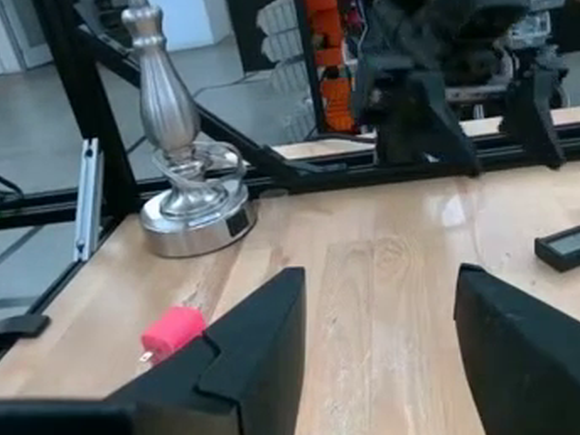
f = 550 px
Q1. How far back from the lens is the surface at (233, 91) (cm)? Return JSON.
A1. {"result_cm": 369.3}

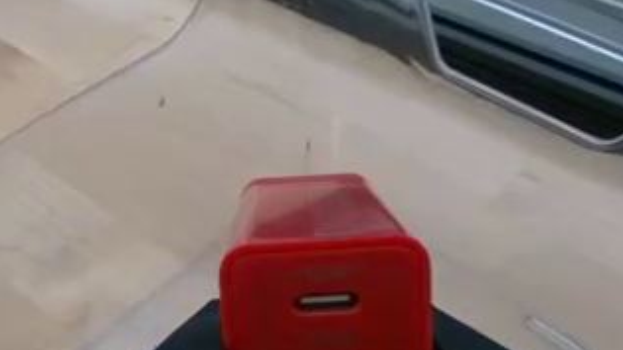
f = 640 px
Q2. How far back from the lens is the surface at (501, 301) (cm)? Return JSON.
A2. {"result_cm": 23.0}

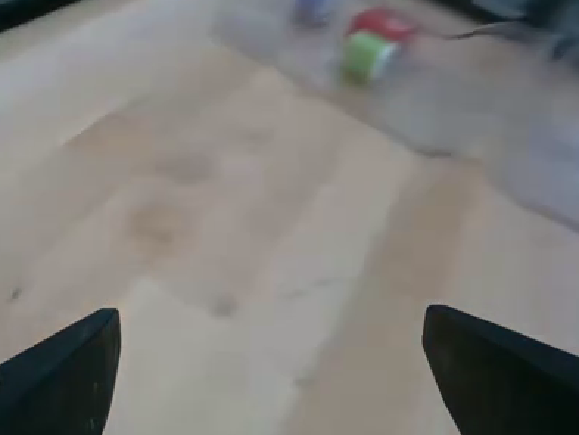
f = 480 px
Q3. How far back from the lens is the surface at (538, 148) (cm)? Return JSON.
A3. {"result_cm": 44.9}

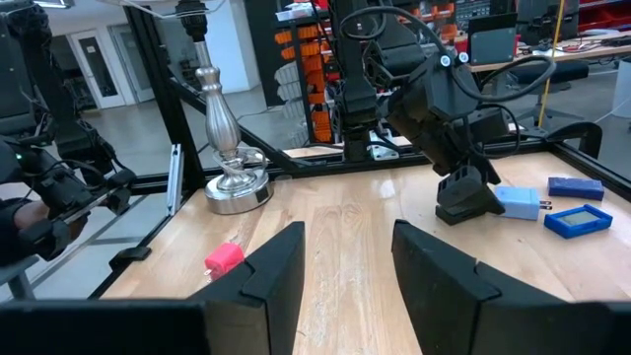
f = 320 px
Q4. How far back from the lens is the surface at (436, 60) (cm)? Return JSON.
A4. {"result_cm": 34.4}

